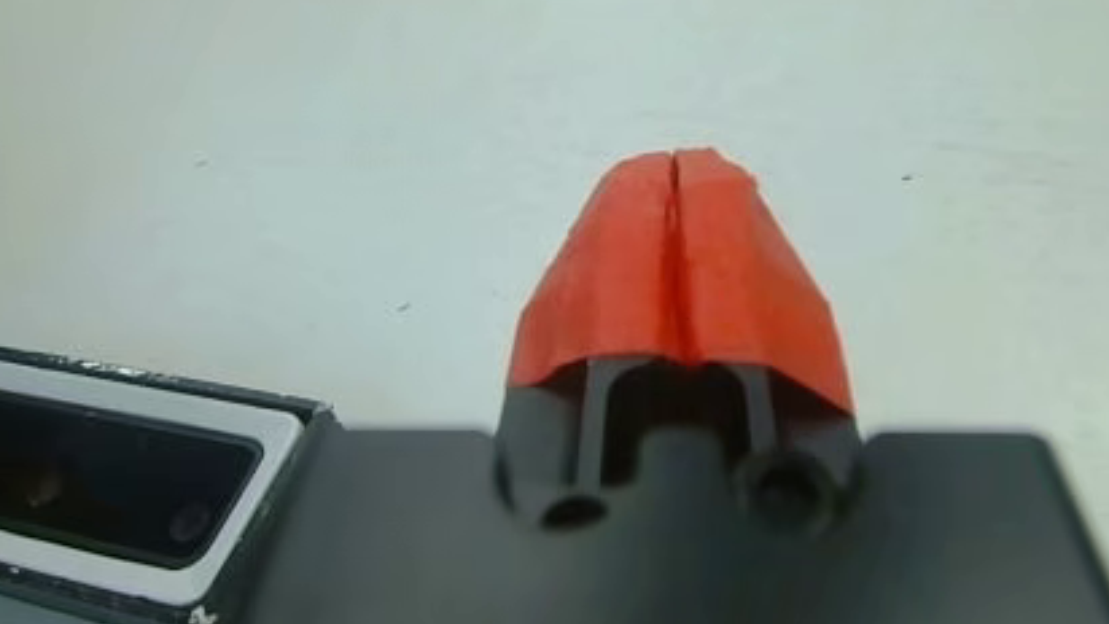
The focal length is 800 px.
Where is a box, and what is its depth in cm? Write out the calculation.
Pixel: (82, 391)
Endpoints: (24, 581), (96, 367)
Span in the image = √((96 − 24)² + (581 − 367)²) = 226 px
True span ≈ 4.9 cm
Depth = focal length × true span ÷ span in the image = 800 × 4.9 ÷ 226 = 17.3 cm
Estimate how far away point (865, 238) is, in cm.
22.5
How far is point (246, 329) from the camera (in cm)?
21.8
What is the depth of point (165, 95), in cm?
29.8
